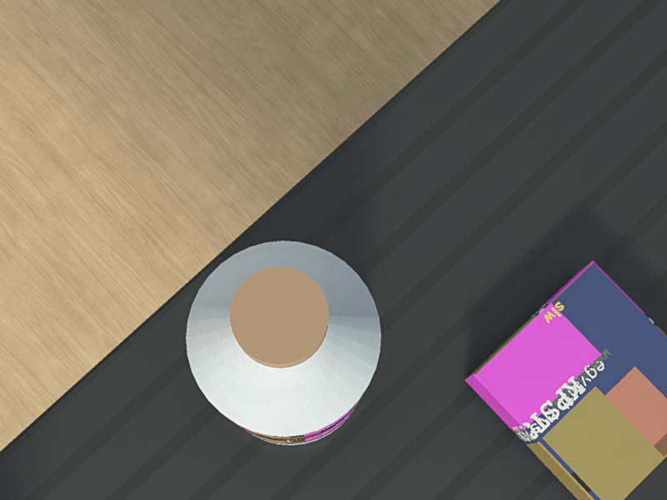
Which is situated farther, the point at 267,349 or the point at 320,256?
the point at 320,256

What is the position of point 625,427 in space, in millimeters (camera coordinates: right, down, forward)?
(124, 75, 477)

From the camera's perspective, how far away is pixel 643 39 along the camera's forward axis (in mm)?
542

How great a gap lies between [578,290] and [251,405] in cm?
17.9

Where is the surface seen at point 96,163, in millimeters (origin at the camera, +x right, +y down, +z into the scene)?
(-314, -114, 1482)

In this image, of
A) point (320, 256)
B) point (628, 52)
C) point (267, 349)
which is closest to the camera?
point (267, 349)

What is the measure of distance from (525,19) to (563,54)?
0.025 m

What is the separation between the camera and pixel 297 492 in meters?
0.496

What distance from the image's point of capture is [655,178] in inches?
20.78

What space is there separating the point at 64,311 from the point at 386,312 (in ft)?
3.285

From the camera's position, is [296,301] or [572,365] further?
[572,365]

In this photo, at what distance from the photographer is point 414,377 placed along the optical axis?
50.7 centimetres

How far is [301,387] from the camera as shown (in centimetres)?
36.6

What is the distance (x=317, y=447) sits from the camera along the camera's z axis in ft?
1.641

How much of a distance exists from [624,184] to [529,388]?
115 mm

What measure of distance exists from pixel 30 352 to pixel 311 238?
0.995 metres

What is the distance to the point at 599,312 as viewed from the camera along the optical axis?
486 mm

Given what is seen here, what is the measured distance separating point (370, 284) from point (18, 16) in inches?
45.26

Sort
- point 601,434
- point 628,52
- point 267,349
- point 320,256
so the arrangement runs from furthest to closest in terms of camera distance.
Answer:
point 628,52 > point 601,434 > point 320,256 > point 267,349

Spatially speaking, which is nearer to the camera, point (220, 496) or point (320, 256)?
point (320, 256)

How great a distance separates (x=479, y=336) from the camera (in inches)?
20.14

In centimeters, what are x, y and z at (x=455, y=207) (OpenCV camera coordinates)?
(5.7, -2.0, 52.3)

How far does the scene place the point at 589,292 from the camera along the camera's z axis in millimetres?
488
